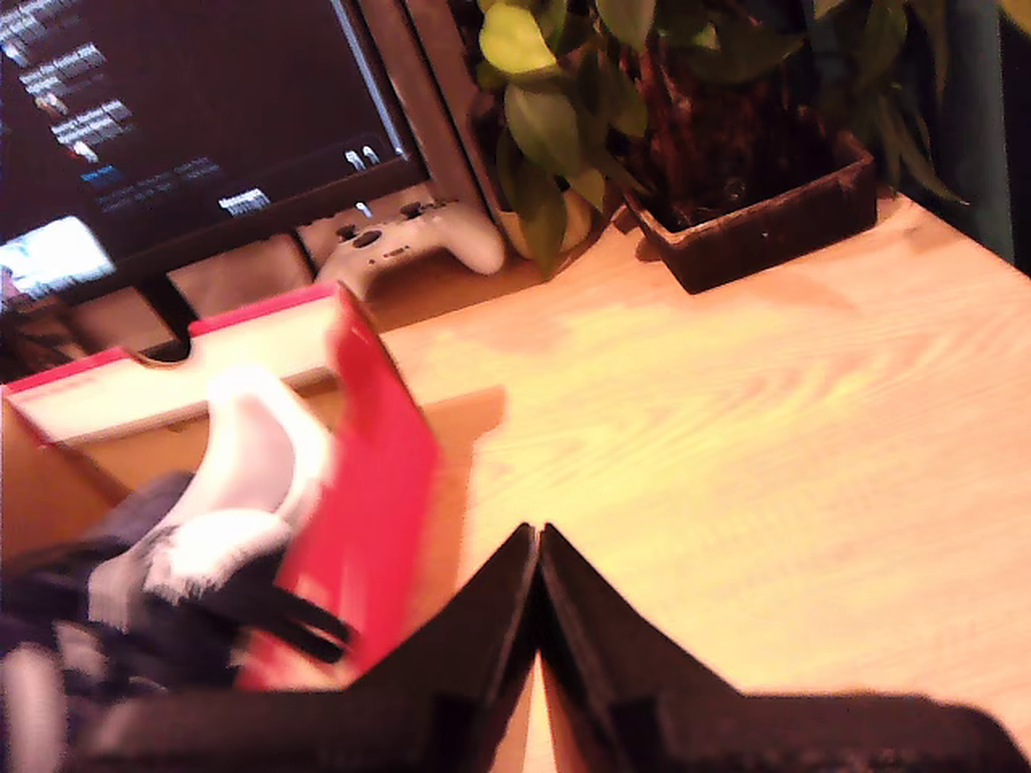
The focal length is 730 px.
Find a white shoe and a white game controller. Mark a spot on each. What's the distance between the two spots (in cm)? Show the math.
White shoe: at (242, 467), depth ≈ 29.5 cm
White game controller: at (403, 242), depth ≈ 57.2 cm
Offset across the image ≈ 14.7 cm
Depth offset = 57.2 - 29.5 = 27.7 cm
Total distance = √(offset across the image² + depth offset²) = √(14.7² + 27.7²) = 31.4 cm
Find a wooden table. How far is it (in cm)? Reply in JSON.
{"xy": [774, 435], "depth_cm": 33.4}
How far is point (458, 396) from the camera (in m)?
0.452
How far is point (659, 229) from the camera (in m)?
0.437
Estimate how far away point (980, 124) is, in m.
0.556
